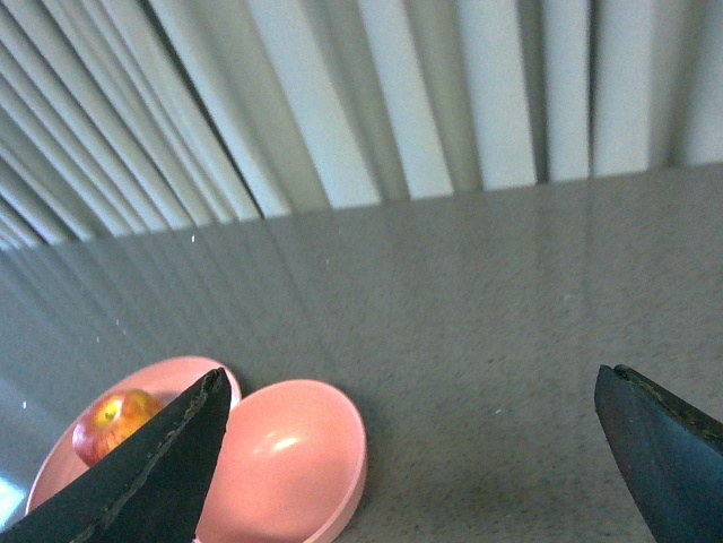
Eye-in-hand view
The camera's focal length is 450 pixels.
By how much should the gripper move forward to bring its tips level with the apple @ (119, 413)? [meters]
0.197 m
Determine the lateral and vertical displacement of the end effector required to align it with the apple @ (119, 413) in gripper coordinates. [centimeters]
left 21.7 cm / down 22.4 cm
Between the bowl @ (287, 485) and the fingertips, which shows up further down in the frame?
the bowl @ (287, 485)
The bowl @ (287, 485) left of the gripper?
yep
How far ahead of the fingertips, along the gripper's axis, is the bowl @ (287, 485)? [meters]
0.148 m
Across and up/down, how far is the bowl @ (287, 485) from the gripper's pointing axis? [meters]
left 0.067 m / down 0.250 m
